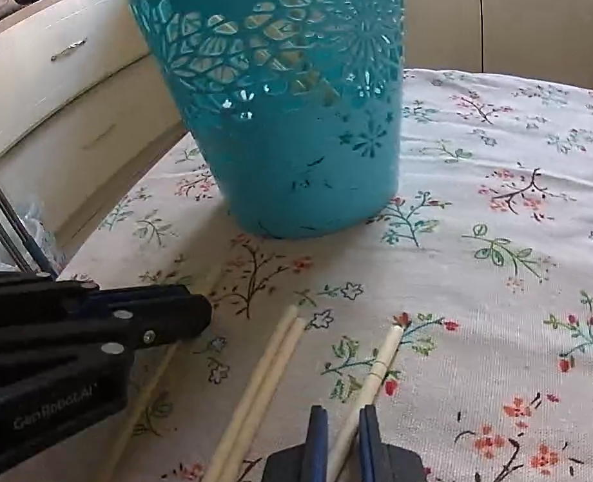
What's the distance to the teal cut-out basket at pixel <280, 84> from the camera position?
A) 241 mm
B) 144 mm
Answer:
B
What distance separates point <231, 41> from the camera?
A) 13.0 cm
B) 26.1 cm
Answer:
A
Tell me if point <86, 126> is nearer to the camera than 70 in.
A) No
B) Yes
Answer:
B
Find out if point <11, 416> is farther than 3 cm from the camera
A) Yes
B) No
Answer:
A
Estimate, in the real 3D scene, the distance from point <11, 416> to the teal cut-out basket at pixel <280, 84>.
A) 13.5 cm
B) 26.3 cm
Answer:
A
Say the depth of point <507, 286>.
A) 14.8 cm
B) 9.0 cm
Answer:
A
